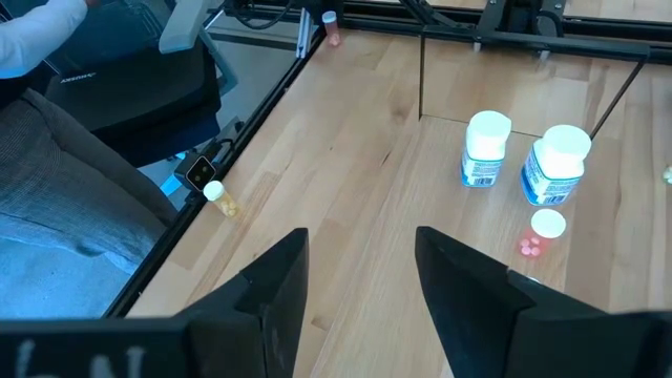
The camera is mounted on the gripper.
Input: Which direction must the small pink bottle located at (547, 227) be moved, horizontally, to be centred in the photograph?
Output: Left.
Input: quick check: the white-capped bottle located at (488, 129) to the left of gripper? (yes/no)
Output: No.
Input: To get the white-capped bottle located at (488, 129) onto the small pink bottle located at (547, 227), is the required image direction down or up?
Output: Down.
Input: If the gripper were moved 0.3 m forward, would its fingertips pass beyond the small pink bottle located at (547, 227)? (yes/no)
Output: Yes.
